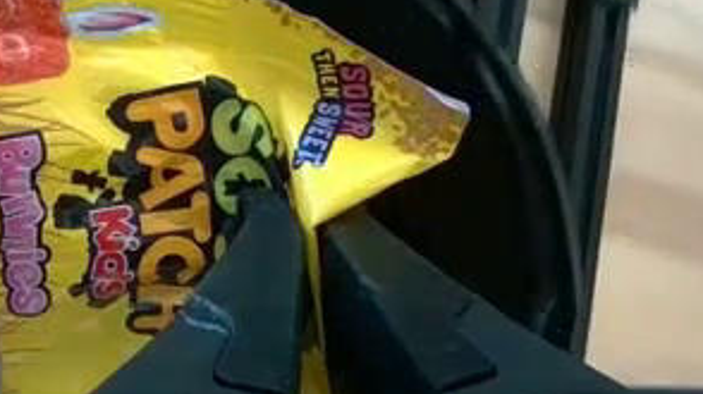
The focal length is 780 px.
1. Give me the range from the camera to the yellow packet @ (113,170). In m, please.
0.103 m
2. How far into the scene is the point at (29,376), counting from the camera in m?
0.100 m
3. Between the point at (29,376) and the yellow packet @ (113,170), how far is it in m?
0.029 m
